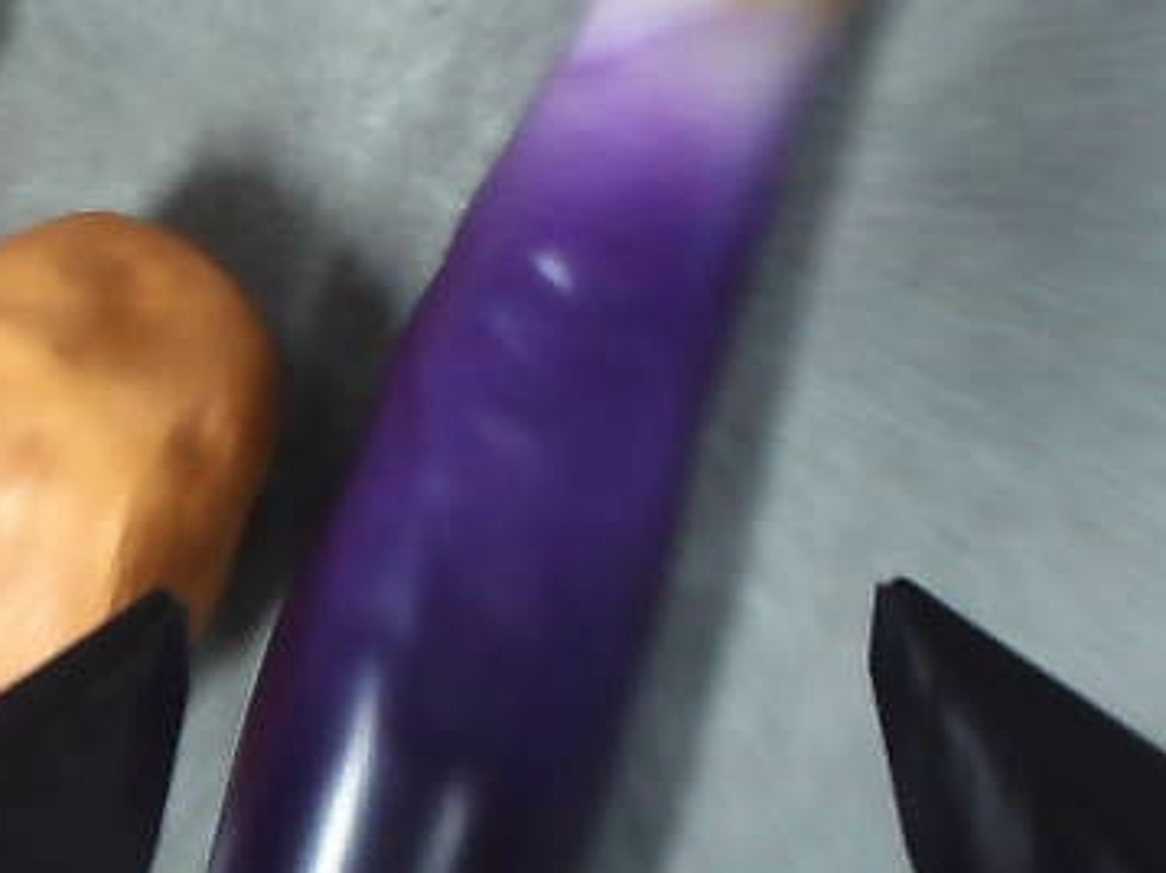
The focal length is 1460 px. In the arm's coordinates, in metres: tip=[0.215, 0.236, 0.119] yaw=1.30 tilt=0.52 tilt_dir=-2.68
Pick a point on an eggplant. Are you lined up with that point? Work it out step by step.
Eggplant: pixel (535, 486)
Spot straight below the gripper: (762, 493)
Offset right in the picture: about -0.018 m
Offset up in the picture: about 0.005 m
Picture right, in the arm's axes = (cos(yaw), sin(yaw)) = (cos(1.30), sin(1.30)) = (0.267, 0.964)
Picture up, in the arm's axes = (-sin(yaw), cos(yaw)) = (-0.964, 0.267)
Move = offset right * picture right + offset up * picture up = -0.018 * (0.267, 0.964) + 0.005 * (-0.964, 0.267) = (-0.010, -0.016) m
Goal = tip + move = (0.215, 0.236) + (-0.010, -0.016) = (0.205, 0.220) m
Distance to move = sqrt((-0.010)^2 + (-0.016)^2) = 0.019 m
Lined up (within 0.02 m)? 0.019 < 0.02, so yes
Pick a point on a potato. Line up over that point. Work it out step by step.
Potato: pixel (30, 486)
Spot straight below the gripper: (762, 493)
Offset right in the picture: about -0.086 m
Offset up in the picture: about 0.002 m
Picture right, in the arm's axes = (cos(yaw), sin(yaw)) = (cos(1.30), sin(1.30)) = (0.267, 0.964)
Picture up, in the arm's axes = (-sin(yaw), cos(yaw)) = (-0.964, 0.267)
Move = offset right * picture right + offset up * picture up = -0.086 * (0.267, 0.964) + 0.002 * (-0.964, 0.267) = (-0.025, -0.082) m
Goal = tip + move = (0.215, 0.236) + (-0.025, -0.082) = (0.190, 0.154) m
Distance to move = sqrt((-0.025)^2 + (-0.082)^2) = 0.086 m
Lined up before moving (within 0.02 m)? 0.086 >= 0.02, so no
